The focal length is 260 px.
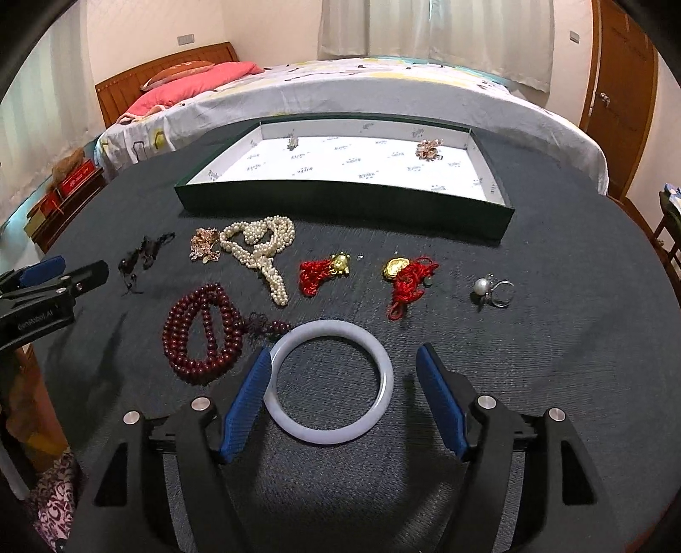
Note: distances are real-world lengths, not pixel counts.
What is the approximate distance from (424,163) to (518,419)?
0.292m

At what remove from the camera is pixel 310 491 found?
97 mm

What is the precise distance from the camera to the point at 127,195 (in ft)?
1.088

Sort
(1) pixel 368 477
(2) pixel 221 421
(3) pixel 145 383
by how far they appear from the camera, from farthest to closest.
(3) pixel 145 383 > (1) pixel 368 477 > (2) pixel 221 421

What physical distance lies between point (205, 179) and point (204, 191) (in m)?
0.068

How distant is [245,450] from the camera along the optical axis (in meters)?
0.110

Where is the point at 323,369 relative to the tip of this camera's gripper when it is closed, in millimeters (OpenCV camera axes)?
(-12, 10, 10)

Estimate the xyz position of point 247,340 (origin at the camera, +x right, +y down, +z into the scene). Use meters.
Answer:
(-0.060, 0.034, 0.152)

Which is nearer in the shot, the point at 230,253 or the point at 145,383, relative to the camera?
the point at 145,383

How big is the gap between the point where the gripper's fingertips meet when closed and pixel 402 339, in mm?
38

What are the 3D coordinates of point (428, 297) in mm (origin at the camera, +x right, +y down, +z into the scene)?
(56, 8, 164)

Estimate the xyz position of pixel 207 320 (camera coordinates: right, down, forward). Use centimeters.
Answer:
(-9.0, 2.3, 15.6)

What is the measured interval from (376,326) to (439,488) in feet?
0.329

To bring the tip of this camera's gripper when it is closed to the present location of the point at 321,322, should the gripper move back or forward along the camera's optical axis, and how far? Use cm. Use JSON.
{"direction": "forward", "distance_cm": 2.0}

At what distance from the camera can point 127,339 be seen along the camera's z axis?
0.502 feet

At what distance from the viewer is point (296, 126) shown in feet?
1.150

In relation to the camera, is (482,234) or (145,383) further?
(482,234)

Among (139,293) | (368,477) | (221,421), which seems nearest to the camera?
(221,421)

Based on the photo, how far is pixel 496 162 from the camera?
0.310 m

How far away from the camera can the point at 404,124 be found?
0.315m

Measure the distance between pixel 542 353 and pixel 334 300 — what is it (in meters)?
0.145

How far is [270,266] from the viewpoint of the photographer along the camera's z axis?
0.605 ft

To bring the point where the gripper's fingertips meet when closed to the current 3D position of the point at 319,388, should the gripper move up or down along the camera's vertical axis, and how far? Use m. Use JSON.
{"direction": "down", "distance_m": 0.019}

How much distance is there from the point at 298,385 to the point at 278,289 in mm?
63

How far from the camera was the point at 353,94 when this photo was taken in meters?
0.482

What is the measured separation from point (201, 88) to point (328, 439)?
1.549 metres
